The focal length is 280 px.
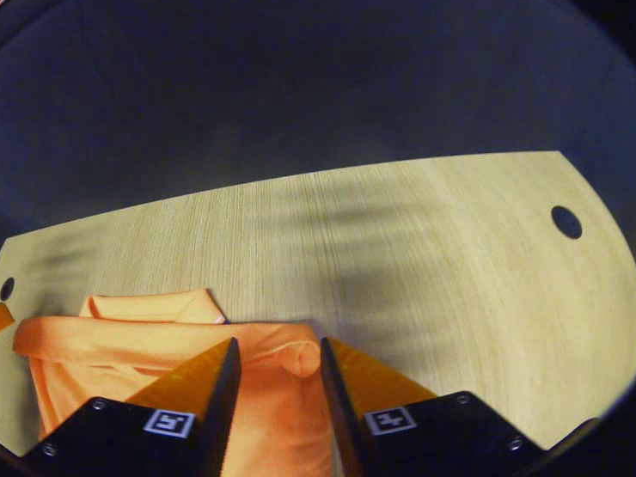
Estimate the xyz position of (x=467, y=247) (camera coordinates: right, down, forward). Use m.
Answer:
(0.132, 0.009, 0.216)

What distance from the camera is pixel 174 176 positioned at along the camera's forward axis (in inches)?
10.13

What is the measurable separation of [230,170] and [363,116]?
0.481 feet

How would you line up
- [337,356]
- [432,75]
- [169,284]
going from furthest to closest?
[169,284] → [432,75] → [337,356]

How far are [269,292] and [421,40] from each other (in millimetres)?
258

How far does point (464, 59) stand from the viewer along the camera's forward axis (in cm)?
16.2

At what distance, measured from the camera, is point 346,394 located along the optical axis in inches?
3.68

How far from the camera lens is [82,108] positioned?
0.15 m

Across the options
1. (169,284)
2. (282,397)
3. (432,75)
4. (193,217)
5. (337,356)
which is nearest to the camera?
(337,356)

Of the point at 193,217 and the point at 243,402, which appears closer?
the point at 243,402

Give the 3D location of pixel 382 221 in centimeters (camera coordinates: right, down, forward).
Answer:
(5.9, -1.7, 24.2)

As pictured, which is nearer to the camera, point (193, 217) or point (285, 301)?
point (285, 301)

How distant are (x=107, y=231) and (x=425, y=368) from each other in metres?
0.37

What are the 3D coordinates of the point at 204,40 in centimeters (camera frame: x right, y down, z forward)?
(-7.1, -15.6, 13.1)

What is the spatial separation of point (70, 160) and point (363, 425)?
1.132 feet

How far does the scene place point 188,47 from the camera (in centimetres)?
13.3

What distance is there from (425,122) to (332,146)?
9.9 centimetres

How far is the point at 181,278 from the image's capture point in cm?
22.2

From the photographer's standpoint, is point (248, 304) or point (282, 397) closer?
point (282, 397)

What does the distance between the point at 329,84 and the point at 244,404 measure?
0.893ft

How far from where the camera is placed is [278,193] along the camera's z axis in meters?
0.28

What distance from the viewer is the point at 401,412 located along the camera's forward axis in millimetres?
70

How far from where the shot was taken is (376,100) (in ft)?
0.68
